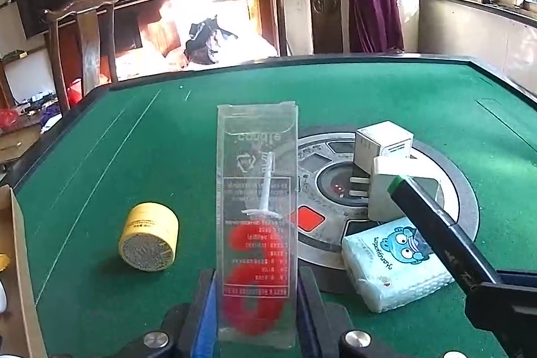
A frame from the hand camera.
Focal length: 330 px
How wide does the hand have to open to take the yellow-lidded jar?
A) 0.8 centimetres
B) 0.4 centimetres
C) 3.7 centimetres
D) 1.7 centimetres
C

Compare the cardboard box @ [385, 138] with the yellow-lidded jar: which one is closer to the camera?
A) the cardboard box
B) the yellow-lidded jar
B

